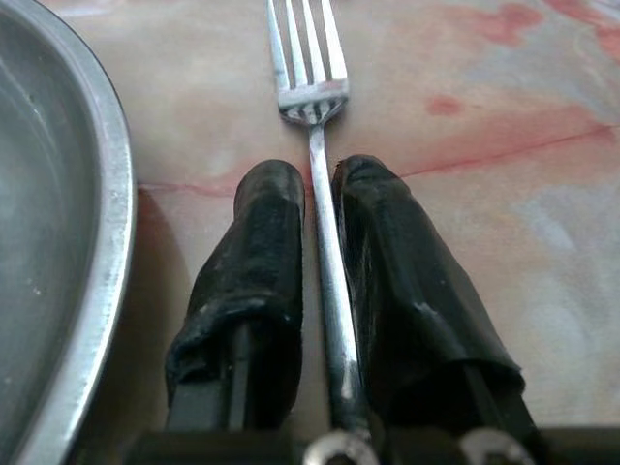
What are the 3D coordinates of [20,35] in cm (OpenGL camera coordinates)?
(-6.9, 4.6, -9.3)

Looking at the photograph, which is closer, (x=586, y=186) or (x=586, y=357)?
(x=586, y=357)

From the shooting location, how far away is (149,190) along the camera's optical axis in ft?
0.34

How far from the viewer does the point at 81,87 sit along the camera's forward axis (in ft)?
0.27

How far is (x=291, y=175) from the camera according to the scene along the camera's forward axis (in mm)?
96

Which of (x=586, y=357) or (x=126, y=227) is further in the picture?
(x=586, y=357)

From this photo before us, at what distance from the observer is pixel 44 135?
0.321ft

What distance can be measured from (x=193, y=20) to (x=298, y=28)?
0.04m

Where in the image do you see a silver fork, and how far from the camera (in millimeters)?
(314,92), 133 millimeters

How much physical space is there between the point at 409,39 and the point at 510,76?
0.136ft

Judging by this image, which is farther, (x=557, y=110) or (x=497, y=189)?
(x=557, y=110)

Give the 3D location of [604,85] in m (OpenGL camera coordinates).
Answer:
(0.113, 0.055, -0.148)

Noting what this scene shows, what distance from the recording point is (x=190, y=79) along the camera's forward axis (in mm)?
133

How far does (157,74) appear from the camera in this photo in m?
0.13

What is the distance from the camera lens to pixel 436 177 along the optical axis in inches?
4.56

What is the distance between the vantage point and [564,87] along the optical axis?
145 millimetres

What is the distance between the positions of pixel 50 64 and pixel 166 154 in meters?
0.03

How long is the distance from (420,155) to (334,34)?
66 mm
